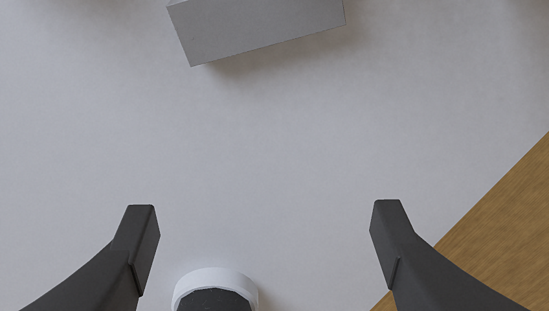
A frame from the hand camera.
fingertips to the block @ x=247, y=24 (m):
0.132
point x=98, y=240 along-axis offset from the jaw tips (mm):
148
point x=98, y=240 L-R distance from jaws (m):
0.158 to the left
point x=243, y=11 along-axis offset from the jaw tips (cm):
12.4
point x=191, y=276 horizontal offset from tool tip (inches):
2.9 to the left
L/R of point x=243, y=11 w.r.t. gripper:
left
